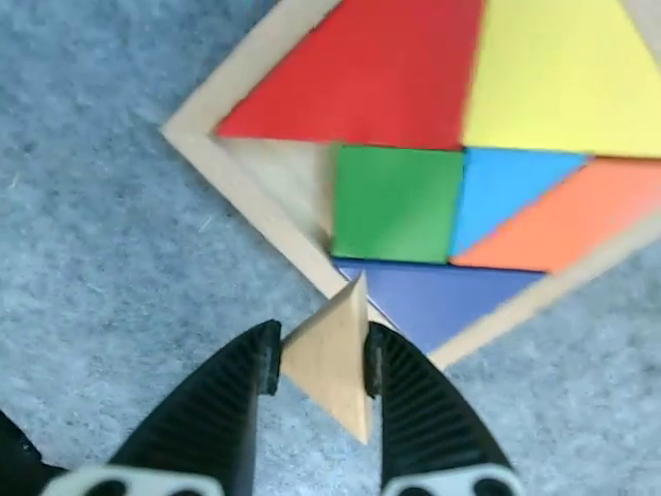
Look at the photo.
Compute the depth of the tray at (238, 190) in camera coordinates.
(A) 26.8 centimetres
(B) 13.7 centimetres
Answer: (B)
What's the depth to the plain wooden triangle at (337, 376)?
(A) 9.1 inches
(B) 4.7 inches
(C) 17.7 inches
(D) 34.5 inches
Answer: (B)
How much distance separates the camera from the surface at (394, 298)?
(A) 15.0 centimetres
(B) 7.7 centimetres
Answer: (A)
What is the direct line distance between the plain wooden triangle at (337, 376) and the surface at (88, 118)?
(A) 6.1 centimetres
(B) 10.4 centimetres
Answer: (B)
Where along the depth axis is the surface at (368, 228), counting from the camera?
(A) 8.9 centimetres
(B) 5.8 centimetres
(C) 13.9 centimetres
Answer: (C)
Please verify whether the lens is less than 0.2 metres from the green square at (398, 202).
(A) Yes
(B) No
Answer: (A)
